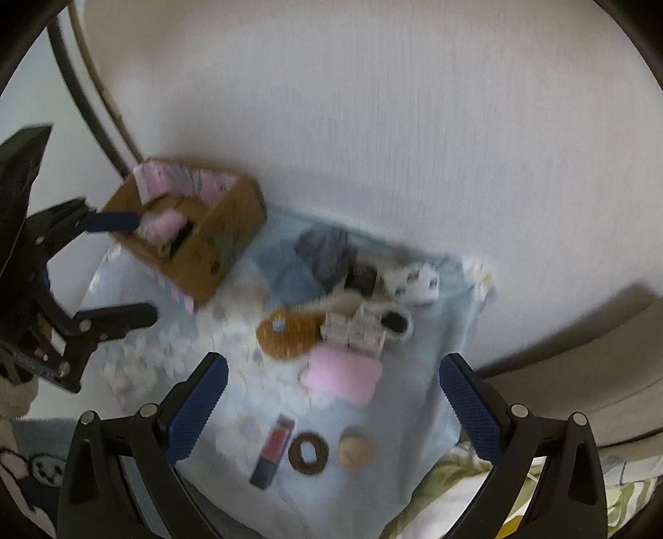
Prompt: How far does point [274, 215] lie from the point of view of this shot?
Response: 36.7 centimeters

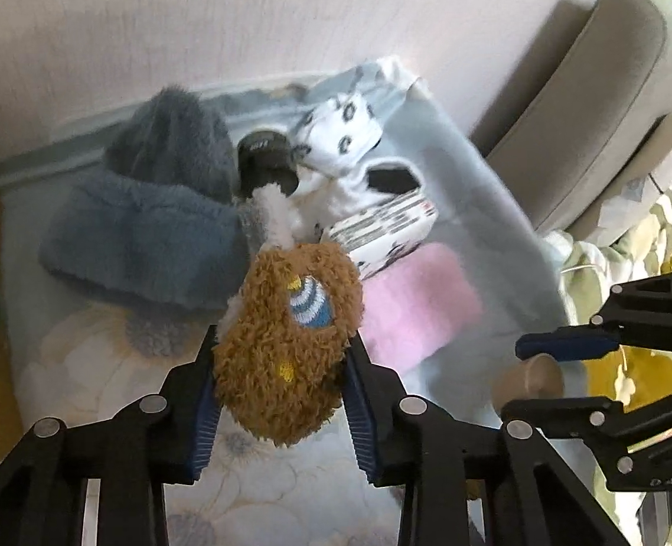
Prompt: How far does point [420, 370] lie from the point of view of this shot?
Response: 21.2 centimeters

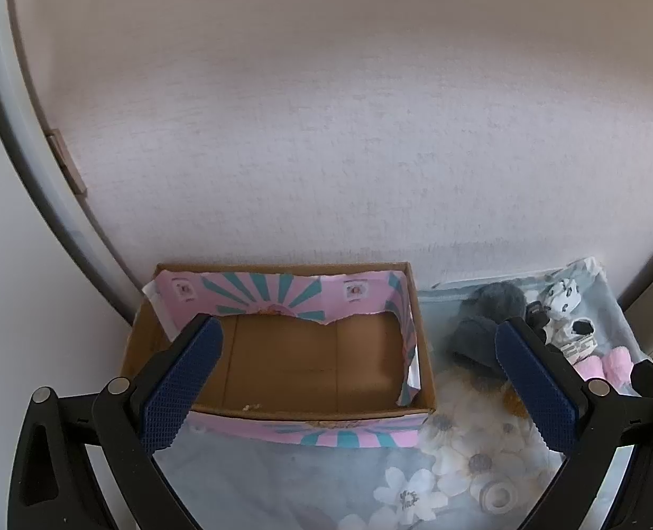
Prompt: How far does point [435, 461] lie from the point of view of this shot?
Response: 32.9 centimeters

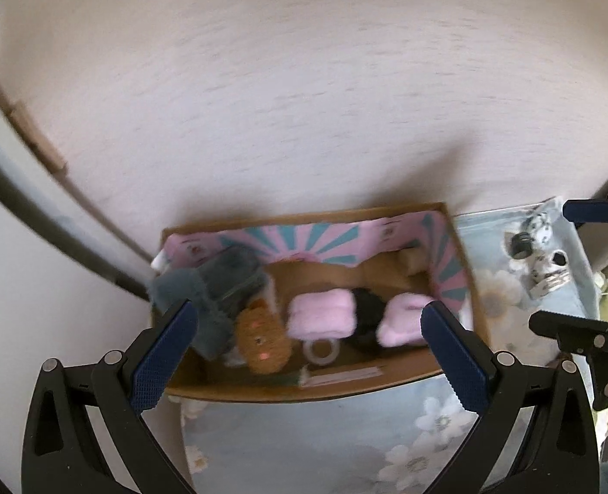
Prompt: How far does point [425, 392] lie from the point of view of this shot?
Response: 28.9 centimeters

